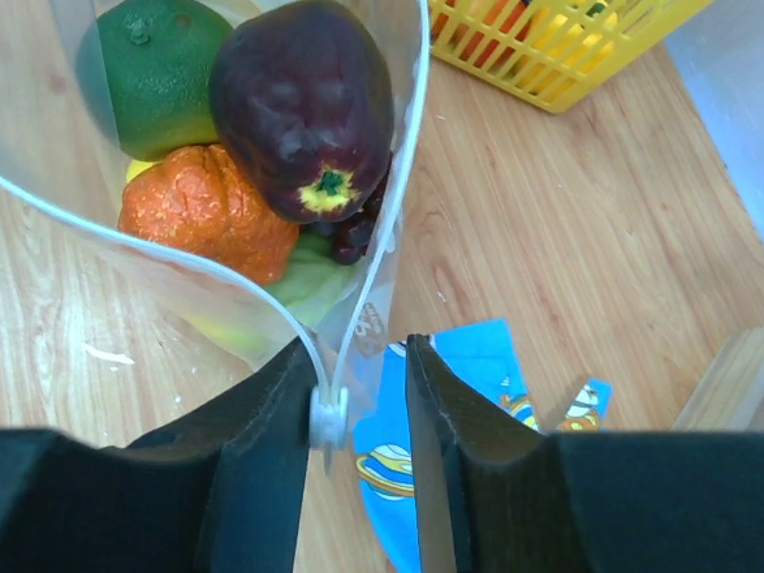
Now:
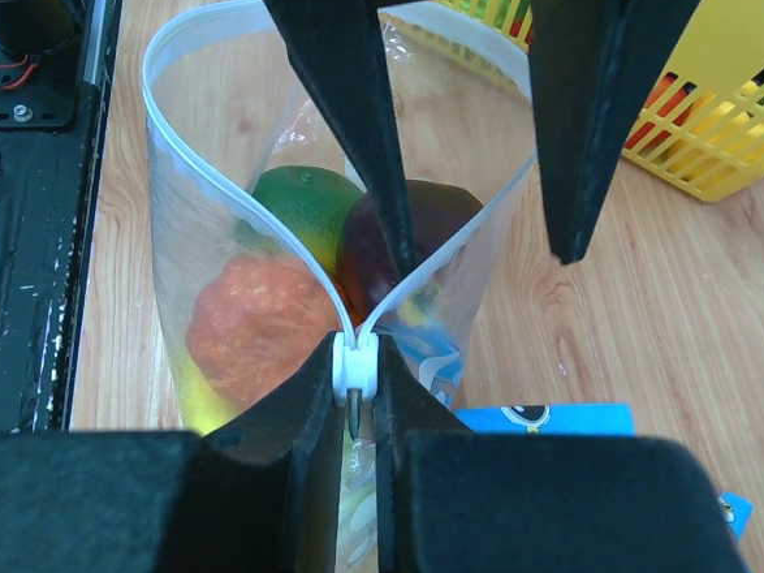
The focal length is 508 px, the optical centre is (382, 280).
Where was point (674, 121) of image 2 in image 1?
[517, 37]
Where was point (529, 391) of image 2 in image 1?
[413, 323]
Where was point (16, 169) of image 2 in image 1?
out of view
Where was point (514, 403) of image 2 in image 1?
[400, 337]
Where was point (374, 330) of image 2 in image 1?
moved
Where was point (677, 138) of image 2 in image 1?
[521, 54]
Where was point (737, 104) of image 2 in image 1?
[569, 17]
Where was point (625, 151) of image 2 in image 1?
[476, 71]
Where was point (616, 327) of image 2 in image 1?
[486, 247]
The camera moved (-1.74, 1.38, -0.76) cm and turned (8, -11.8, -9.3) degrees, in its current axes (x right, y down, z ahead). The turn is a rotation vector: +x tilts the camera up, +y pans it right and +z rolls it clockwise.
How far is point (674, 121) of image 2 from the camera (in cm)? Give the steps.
Match in image 1: (517, 37)
Lens distortion: small
Without the rotation = (517, 37) rotated by (-8, 11.8, 9.3) degrees = (660, 136)
Shift in y = 136 - 121 = 15 px
Pixels from centre = 136 - 280 = -144 px
Depth = (focal length * move down - pixels from centre * move ahead) / shift = (508 * 1.38 - (-144) * (-0.76)) / 15 = (701.04 - 109.44) / 15 = 591.6 / 15 = 39.4 cm
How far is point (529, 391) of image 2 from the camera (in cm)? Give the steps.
Match in image 1: (413, 323)
Lens distortion: small
Without the rotation = (413, 323) rotated by (-8, 11.8, 9.3) degrees = (509, 412)
Shift in y = 412 - 391 = 21 px
Pixels from centre = 412 - 280 = 132 px
Depth = (focal length * move down - pixels from centre * move ahead) / shift = (508 * 1.38 - 132 * (-0.76)) / 21 = (701.04 - (-100.32)) / 21 = 801.36 / 21 = 38.2 cm
